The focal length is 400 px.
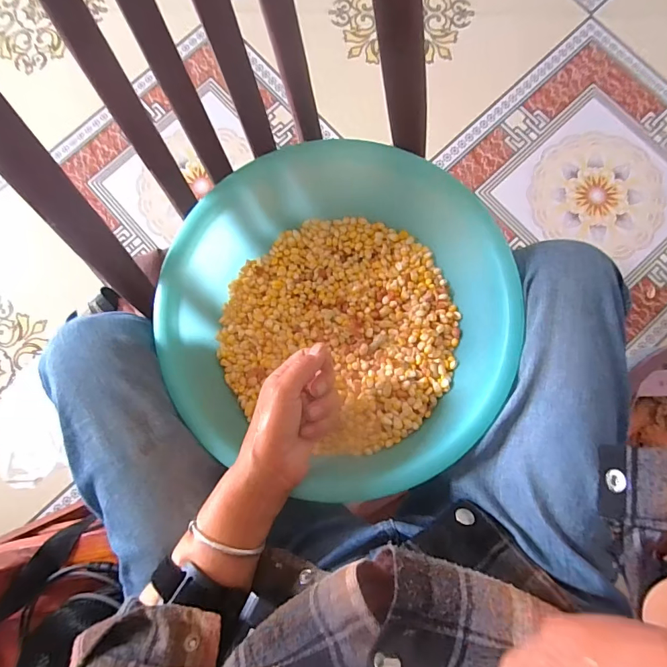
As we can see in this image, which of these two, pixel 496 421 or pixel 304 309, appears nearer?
pixel 496 421

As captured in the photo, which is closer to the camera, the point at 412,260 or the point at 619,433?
the point at 619,433

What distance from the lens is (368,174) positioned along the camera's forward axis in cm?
43.3

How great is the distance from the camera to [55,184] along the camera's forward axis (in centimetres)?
32.2

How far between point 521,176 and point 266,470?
31.50 inches

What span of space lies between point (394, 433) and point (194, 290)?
0.251 metres

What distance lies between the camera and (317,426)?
0.358 metres

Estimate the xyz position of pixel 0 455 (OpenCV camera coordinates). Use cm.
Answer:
(-43.7, 16.1, 53.0)

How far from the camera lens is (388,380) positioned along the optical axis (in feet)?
1.372

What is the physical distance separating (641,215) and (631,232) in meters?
0.039

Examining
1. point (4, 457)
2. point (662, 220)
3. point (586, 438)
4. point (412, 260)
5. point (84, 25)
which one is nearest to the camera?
point (84, 25)

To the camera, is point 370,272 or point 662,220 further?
point 662,220

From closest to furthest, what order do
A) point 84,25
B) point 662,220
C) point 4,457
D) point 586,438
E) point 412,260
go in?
point 84,25, point 586,438, point 412,260, point 4,457, point 662,220

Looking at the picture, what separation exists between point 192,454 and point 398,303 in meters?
0.263

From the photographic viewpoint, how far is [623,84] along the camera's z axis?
0.856m

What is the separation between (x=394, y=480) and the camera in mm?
363

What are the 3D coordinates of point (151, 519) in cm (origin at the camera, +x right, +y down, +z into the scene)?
(-14.6, 15.0, 32.6)

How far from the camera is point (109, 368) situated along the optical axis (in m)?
0.341

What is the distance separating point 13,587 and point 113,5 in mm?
1117

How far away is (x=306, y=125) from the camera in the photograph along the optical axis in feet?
1.303

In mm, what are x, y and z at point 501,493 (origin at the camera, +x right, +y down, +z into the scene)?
(144, 137, 347)

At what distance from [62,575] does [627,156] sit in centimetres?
113.2

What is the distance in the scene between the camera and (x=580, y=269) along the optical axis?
1.154 feet
